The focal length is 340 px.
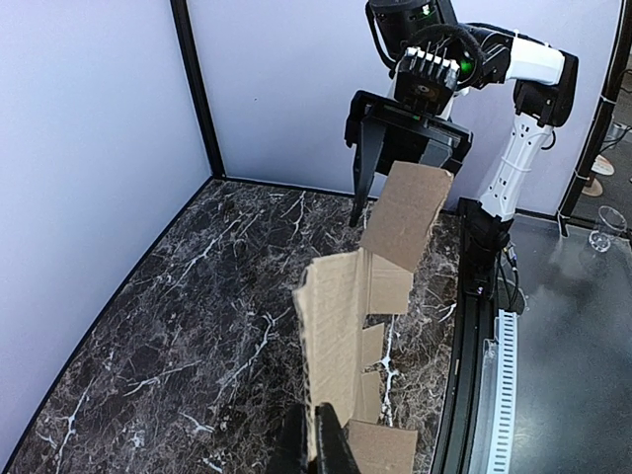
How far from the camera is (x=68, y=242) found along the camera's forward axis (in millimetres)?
570

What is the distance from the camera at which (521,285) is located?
2.004ft

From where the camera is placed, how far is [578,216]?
0.714m

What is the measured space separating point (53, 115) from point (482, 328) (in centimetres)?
89.6

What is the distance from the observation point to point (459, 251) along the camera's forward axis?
0.701 meters

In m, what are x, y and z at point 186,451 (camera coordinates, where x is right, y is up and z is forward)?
(-0.195, -0.342, 0.446)

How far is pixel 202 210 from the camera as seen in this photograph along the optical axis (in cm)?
87.6

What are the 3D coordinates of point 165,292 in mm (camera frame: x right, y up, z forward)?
(-308, -118, 686)

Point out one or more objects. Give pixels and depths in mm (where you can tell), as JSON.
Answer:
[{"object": "paper box", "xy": [340, 326], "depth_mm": 127}, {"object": "clear glass", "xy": [604, 226]}]

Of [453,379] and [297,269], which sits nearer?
[453,379]

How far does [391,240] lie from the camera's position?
0.154 meters

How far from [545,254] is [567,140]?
27.7cm

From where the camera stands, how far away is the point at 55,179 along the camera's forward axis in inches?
20.37

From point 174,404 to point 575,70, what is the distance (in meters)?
0.842

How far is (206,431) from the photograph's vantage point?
1.554 ft

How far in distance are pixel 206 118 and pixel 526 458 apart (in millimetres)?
1082

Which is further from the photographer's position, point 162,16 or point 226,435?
point 162,16

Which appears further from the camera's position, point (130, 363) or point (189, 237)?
point (189, 237)
